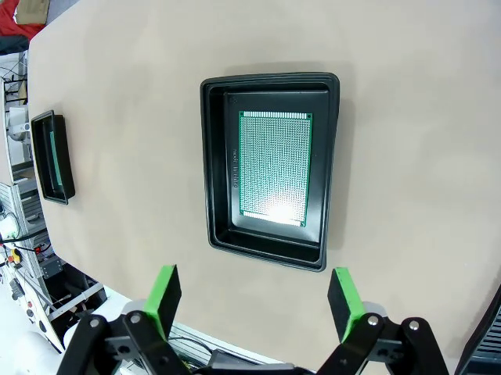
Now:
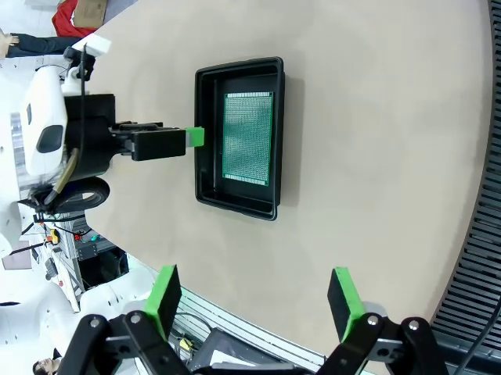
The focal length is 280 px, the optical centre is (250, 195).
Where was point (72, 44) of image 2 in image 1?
[16, 43]
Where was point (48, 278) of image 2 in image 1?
[14, 298]
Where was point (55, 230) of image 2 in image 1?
[15, 250]
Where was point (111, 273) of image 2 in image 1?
[78, 288]
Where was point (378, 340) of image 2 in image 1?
on the gripper
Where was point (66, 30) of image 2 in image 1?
[9, 28]
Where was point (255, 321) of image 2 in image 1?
[284, 357]
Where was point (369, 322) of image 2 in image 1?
on the gripper
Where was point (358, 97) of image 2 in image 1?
[420, 127]
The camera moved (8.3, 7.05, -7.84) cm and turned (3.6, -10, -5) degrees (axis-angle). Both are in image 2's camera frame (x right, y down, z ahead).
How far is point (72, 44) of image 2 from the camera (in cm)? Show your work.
Same point in image 1: (16, 43)
Lens distortion: too large to triangulate
Depth by eye ≈ 216.6 cm
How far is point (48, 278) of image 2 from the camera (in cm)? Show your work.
Same point in image 1: (14, 298)
Lens distortion: too large to triangulate
Depth by eye ≈ 209.2 cm
